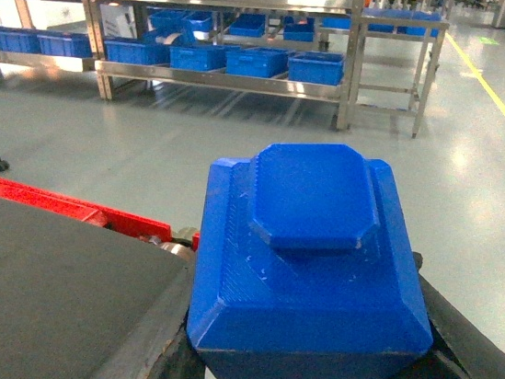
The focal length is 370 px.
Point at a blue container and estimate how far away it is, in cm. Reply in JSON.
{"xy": [308, 301], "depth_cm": 6.2}
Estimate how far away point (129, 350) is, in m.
0.064
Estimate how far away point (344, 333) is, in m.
0.063
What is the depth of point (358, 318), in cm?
6.2
